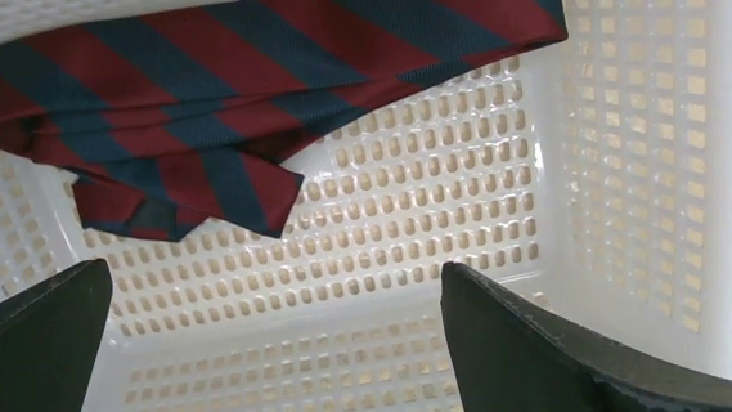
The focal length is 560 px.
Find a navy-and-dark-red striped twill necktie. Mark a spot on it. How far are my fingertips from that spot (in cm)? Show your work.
Where the fingertips would meet: pixel (272, 272), depth ≈ 14.8 cm
Navy-and-dark-red striped twill necktie: pixel (166, 103), depth ≈ 25.4 cm
Ahead = object depth - fingertip depth = 25.4 - 14.8 = 10.6 cm
Right of the fingertips ≈ -5.4 cm
Down from the fingertips ≈ -5.9 cm
Total distance = √(ahead² + right² + down²) = √(10.6² + (-5.4)² + (-5.9)²) = 13.3 cm
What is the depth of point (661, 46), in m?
0.204
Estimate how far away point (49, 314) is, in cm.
11.2
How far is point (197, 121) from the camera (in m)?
0.262
